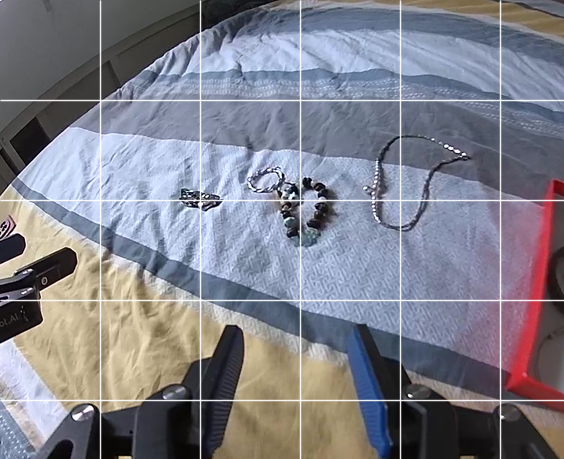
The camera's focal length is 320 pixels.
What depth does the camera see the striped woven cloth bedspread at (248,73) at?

roughly 60.3 centimeters

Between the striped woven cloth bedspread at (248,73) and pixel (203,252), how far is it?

roughly 46.1 centimeters

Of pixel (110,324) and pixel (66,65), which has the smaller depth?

pixel (110,324)

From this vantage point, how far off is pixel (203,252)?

roughly 29.9 centimeters

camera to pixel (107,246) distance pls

roughly 33.6 centimeters

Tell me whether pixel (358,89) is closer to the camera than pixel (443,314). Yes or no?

no

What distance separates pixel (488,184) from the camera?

roughly 27.4 centimeters

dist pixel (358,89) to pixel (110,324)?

roughly 46.0 centimeters

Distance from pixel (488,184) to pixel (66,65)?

roughly 153.4 centimeters

